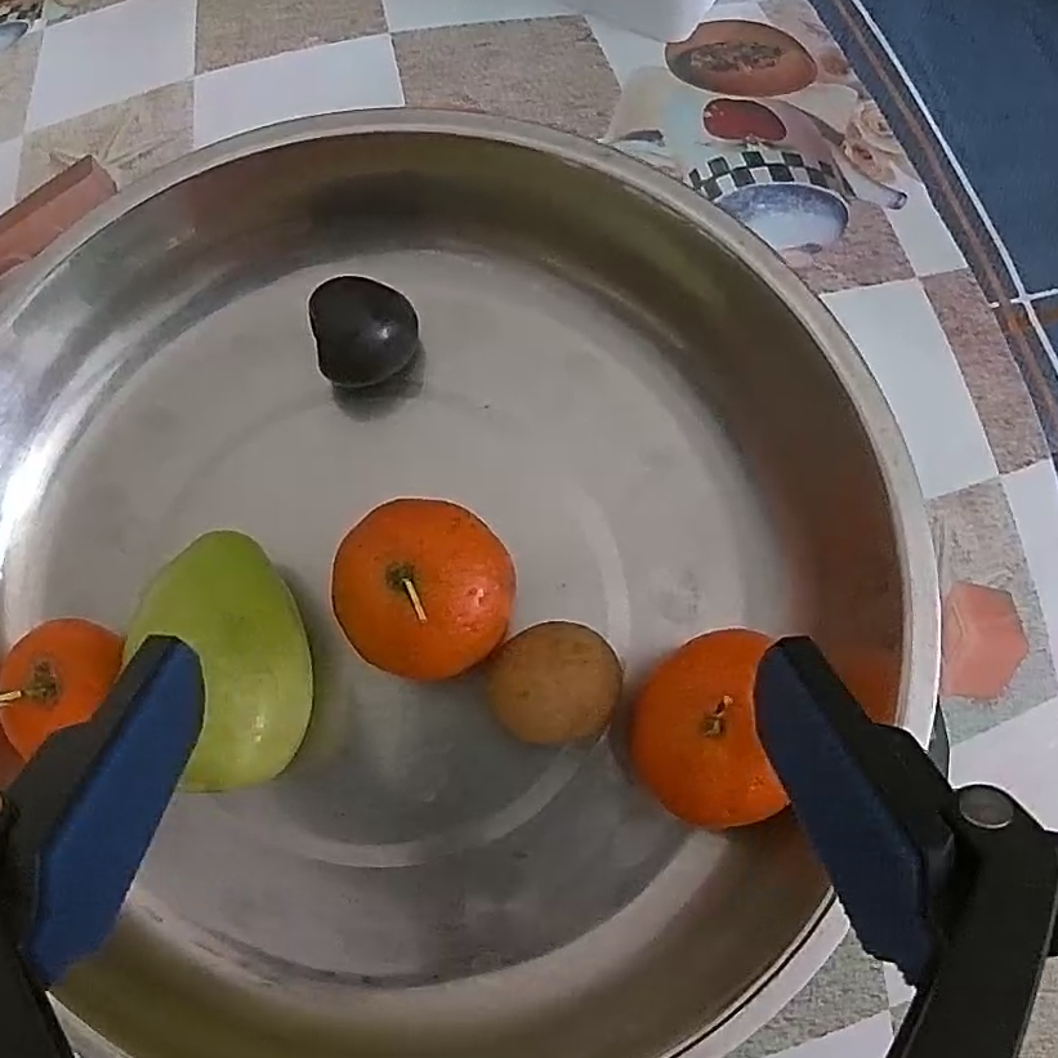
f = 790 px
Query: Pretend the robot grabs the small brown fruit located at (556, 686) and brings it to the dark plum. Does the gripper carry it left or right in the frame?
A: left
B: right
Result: A: left
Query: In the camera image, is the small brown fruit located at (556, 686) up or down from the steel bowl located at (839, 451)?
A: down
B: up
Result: A: down
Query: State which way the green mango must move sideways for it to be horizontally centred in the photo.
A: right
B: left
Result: A: right
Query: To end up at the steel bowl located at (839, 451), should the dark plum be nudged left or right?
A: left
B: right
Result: B: right
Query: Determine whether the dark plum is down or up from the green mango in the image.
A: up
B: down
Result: A: up
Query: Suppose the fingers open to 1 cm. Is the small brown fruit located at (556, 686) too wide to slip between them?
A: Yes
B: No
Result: A: Yes
